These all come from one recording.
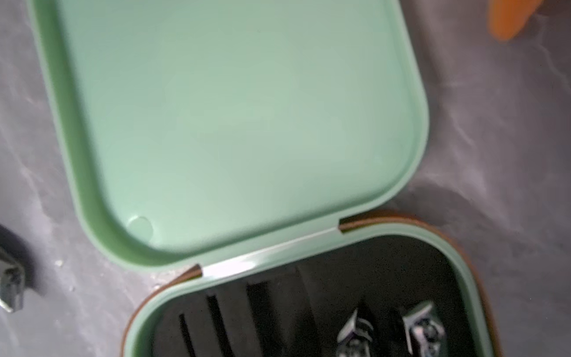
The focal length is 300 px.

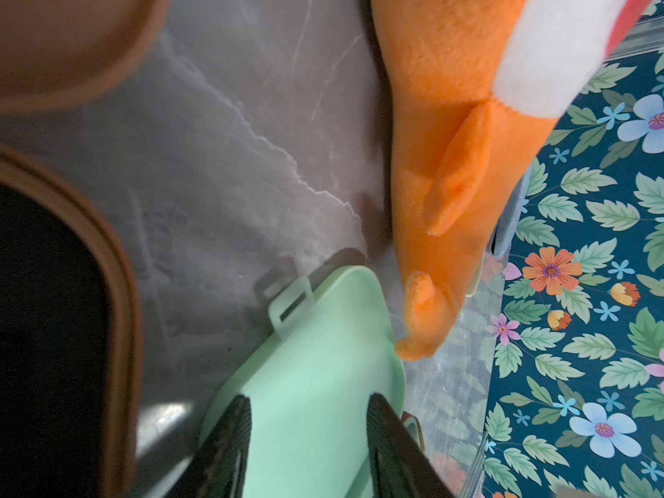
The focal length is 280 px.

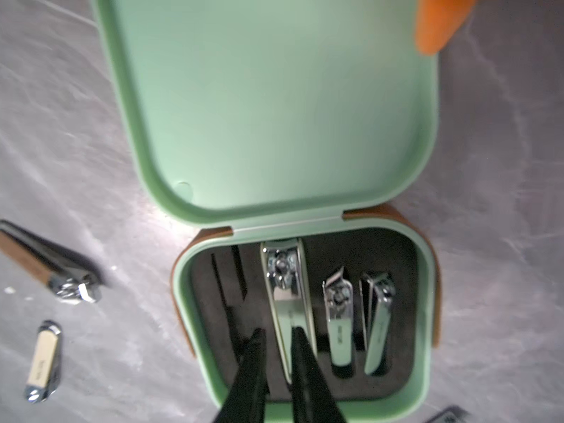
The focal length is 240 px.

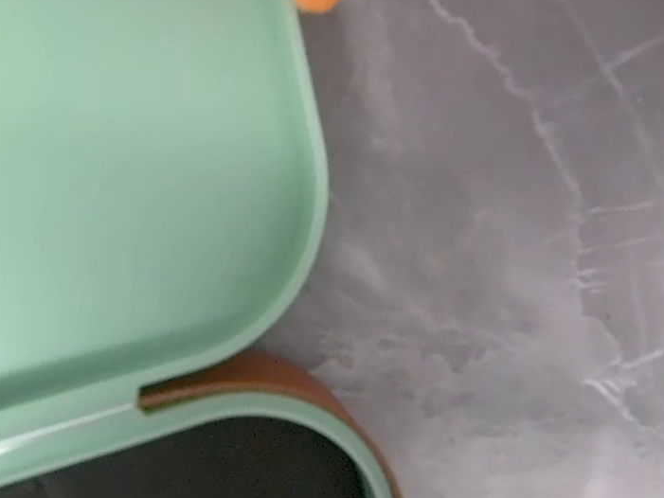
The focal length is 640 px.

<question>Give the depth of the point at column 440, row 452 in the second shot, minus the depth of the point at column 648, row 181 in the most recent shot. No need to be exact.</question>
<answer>19 cm.</answer>
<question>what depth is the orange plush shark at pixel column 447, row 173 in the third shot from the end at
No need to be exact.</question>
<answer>11 cm.</answer>
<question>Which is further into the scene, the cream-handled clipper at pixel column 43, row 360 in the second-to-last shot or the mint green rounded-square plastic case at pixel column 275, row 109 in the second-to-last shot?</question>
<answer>The cream-handled clipper.</answer>
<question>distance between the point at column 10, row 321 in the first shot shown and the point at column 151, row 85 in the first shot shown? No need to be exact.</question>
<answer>10 cm.</answer>
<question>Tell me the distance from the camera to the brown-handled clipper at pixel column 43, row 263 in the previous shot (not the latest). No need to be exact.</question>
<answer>11 cm.</answer>
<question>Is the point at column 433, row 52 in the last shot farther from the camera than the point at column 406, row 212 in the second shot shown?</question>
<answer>No.</answer>
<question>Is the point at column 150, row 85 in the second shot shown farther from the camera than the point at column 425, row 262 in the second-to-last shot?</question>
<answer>No.</answer>
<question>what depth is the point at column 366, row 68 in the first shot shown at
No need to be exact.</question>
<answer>10 cm.</answer>
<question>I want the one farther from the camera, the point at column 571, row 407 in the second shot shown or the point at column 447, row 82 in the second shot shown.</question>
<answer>The point at column 571, row 407 in the second shot shown.</answer>
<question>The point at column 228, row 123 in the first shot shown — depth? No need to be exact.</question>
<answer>10 cm.</answer>
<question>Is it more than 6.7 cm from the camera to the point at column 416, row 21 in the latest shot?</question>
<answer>Yes.</answer>
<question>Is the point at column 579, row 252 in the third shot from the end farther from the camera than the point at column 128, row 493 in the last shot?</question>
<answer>Yes.</answer>
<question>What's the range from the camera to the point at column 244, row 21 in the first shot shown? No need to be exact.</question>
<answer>10 cm.</answer>
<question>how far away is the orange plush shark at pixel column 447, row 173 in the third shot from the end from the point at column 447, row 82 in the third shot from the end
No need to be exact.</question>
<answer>3 cm.</answer>
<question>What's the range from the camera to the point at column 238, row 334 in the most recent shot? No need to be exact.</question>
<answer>10 cm.</answer>
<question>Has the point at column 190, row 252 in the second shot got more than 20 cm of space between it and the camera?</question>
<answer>No.</answer>
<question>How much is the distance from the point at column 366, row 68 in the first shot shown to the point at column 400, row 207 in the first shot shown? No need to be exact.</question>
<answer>4 cm.</answer>
